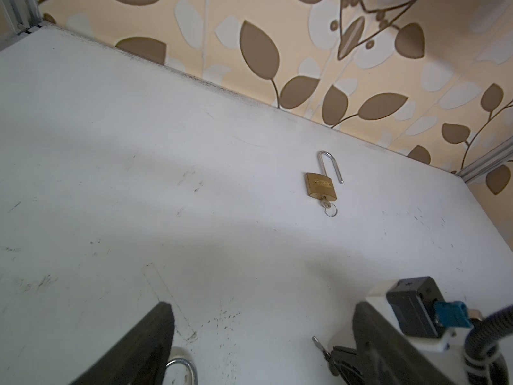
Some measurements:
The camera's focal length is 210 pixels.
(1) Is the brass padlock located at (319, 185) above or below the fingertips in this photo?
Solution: above
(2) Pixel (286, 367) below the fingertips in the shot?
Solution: yes
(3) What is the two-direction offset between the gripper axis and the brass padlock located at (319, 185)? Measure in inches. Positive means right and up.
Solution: [+4.2, -3.0]
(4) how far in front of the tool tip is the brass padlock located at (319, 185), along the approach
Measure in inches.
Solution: 11.6
